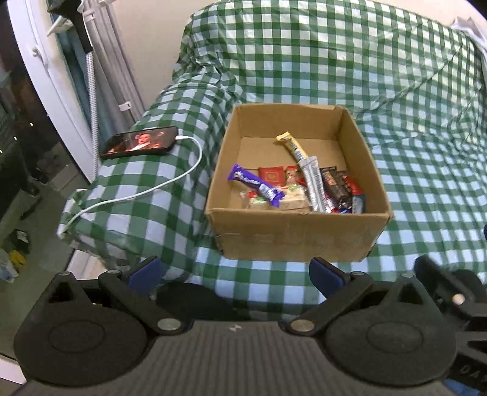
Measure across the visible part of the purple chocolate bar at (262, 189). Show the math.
True size: about 11.3 cm
Edges: (230, 170), (281, 200)
Size in the image = sqrt((281 - 230)^2 + (200 - 170)^2) = 59 px
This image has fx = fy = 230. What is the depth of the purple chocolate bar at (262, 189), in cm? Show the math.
Depth = focal length * true size / size in the image = 230 * 11.3 / 59 = 44.1 cm
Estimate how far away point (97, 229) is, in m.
0.28
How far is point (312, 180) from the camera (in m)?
0.44
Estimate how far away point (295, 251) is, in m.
0.36
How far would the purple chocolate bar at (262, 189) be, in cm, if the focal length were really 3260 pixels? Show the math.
Depth = focal length * true size / size in the image = 3260 * 11.3 / 59 = 624.4 cm
